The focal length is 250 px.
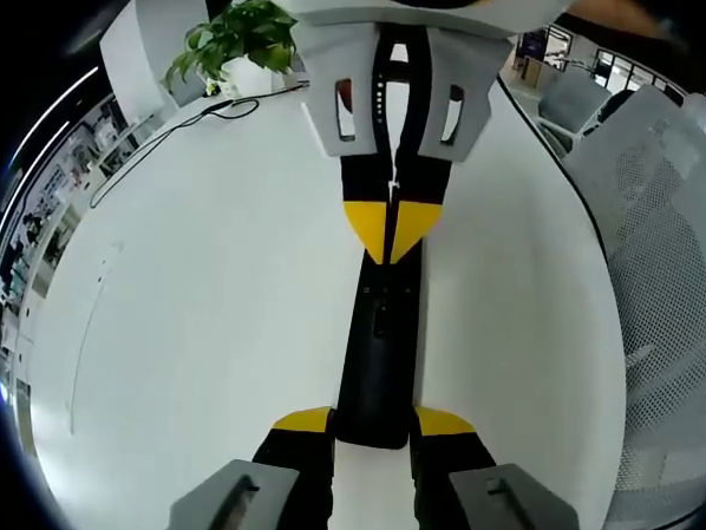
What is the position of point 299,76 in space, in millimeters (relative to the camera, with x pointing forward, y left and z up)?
(435, 131, 426)

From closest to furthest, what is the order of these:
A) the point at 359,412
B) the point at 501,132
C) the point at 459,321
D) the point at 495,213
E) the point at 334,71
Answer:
the point at 334,71, the point at 359,412, the point at 459,321, the point at 495,213, the point at 501,132

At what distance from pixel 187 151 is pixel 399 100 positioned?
39.3 cm

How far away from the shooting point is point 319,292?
166mm

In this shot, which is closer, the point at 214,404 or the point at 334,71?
the point at 334,71

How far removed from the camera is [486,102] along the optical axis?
7.8 cm

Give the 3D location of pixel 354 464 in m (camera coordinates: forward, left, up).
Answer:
(0.105, 0.002, -0.108)

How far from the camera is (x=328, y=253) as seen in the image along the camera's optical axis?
0.183 m

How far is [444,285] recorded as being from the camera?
0.515ft

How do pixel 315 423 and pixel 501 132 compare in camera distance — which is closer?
pixel 315 423

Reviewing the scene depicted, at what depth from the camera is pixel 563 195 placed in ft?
0.639

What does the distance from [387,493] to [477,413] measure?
69mm

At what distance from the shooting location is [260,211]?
8.65 inches

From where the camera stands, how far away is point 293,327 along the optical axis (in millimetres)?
154

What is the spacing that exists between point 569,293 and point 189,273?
321mm

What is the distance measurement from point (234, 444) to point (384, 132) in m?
0.191

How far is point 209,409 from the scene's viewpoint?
128mm

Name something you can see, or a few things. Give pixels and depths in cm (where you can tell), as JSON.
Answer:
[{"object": "mesh chair", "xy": [675, 288]}, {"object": "white worktop", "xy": [197, 335], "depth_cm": 15.9}, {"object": "potted plant", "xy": [235, 47]}, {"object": "black remote control", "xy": [383, 347], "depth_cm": 12.6}]
